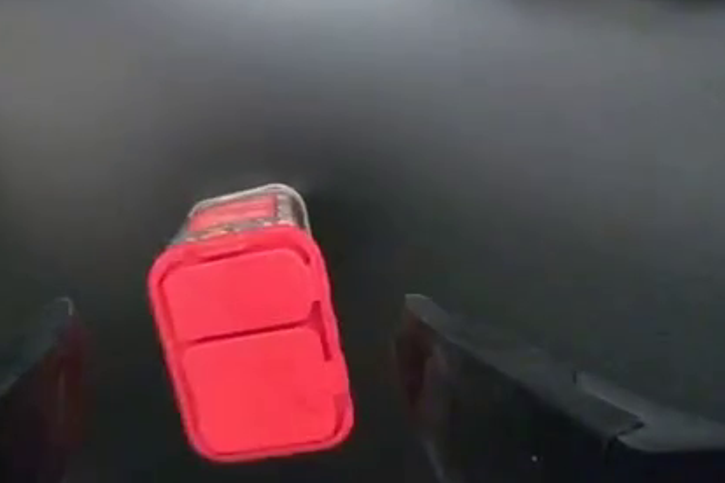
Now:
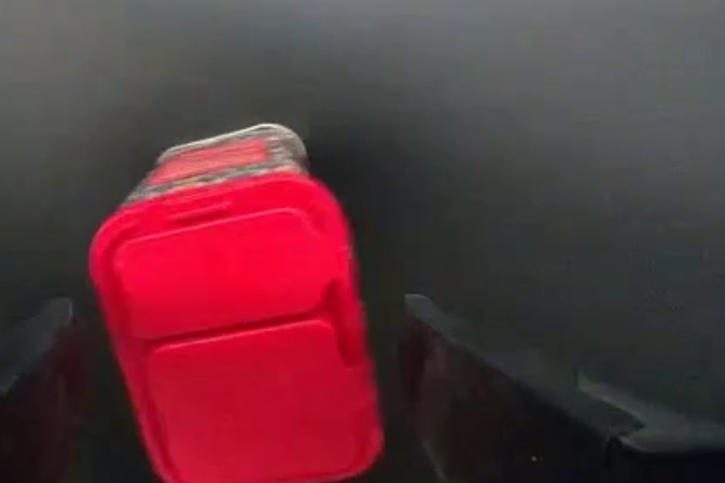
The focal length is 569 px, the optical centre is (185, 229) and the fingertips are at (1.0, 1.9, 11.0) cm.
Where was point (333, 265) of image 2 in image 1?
[317, 290]
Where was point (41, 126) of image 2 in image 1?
[101, 183]
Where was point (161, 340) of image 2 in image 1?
[197, 341]
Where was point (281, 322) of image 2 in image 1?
[279, 329]
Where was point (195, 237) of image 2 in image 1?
[220, 269]
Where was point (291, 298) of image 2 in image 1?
[287, 312]
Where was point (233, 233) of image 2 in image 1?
[247, 267]
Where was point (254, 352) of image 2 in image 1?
[261, 350]
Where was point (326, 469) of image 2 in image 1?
[315, 439]
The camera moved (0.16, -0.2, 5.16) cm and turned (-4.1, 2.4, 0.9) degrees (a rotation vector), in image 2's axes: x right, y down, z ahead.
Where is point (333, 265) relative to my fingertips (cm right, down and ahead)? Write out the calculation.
Match in image 1: (317, 290)
Lens distortion: small
With the camera's turn undone = (317, 290) rotated by (4.1, -2.4, -0.9) degrees = (292, 247)
Disparity in x = 292 - 333 = -41 px
Pixels from centre = 292 - 185 = 107 px
Depth = (focal length * move right - pixels from centre * move ahead) / disparity = (569 * 0.16 - 107 * 5.16) / (-41) = (91.04 - 552.12) / (-41) = -461.08 / (-41) = 11.2 cm
Right of the camera = (x - centre x) * depth / focal length = (333 - 185) * 11.2 / 569 = 2.9 cm
Down from the camera = (y - centre y) * depth / focal length = (265 - 229) * 11.2 / 569 = 0.7 cm
From the fingertips = (right, down, depth) - fingertips = (2.9, 0.7, 11.2) - (1.0, 1.9, 11.0) = (1.9, -1.2, 0.2) cm
Between the fingers? maybe
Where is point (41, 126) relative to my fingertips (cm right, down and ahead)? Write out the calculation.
Match in image 1: (101, 183)
Lens distortion: small
With the camera's turn undone = (101, 183) rotated by (4.1, -2.4, -0.9) degrees = (75, 143)
Disparity in x = 75 - 41 = 34 px
Pixels from centre = 75 - 185 = -110 px
Depth = (focal length * move right - pixels from centre * move ahead) / disparity = (569 * 0.16 - (-110) * 5.16) / 34 = (91.04 - (-567.6)) / 34 = 658.64 / 34 = 19.4 cm
Right of the camera = (x - centre x) * depth / focal length = (41 - 185) * 19.4 / 569 = -4.9 cm
Down from the camera = (y - centre y) * depth / focal length = (126 - 229) * 19.4 / 569 = -3.5 cm
From the fingertips = (right, down, depth) - fingertips = (-4.9, -3.5, 19.4) - (1.0, 1.9, 11.0) = (-5.9, -5.4, 8.4) cm
Between the fingers? no
